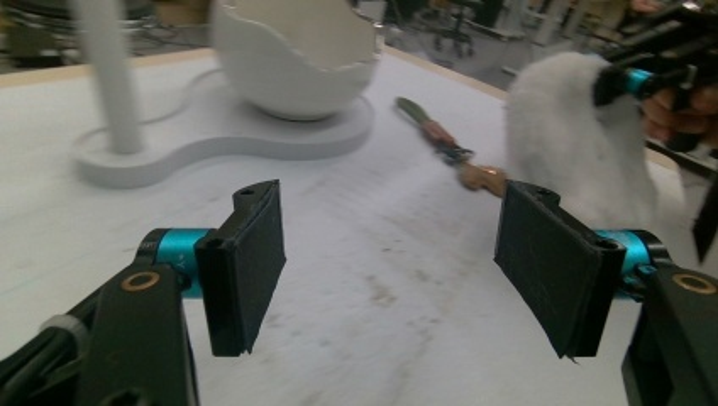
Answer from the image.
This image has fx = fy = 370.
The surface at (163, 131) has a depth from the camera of 27 cm.
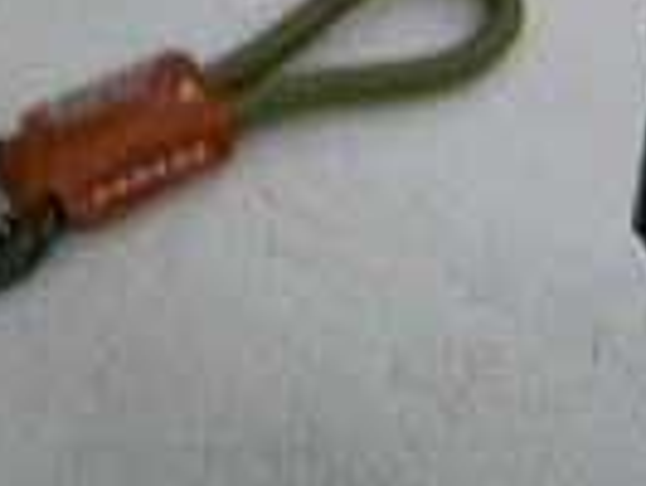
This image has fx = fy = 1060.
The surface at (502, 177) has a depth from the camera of 19 cm.
